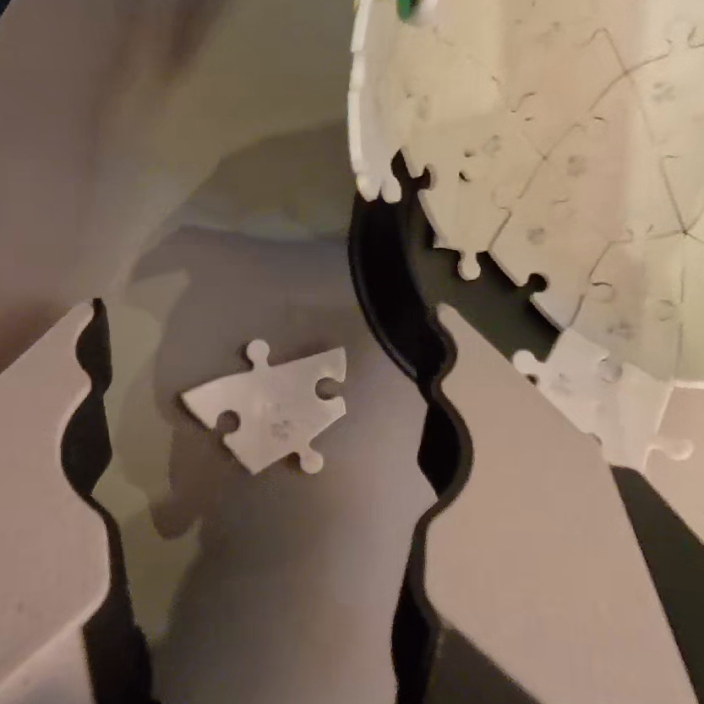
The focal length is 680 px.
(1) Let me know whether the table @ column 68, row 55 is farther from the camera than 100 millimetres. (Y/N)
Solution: Y.
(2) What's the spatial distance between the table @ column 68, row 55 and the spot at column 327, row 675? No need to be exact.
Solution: 17 centimetres.
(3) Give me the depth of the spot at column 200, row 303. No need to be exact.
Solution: 17 centimetres.
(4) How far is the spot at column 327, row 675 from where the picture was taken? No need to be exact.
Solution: 16 centimetres.
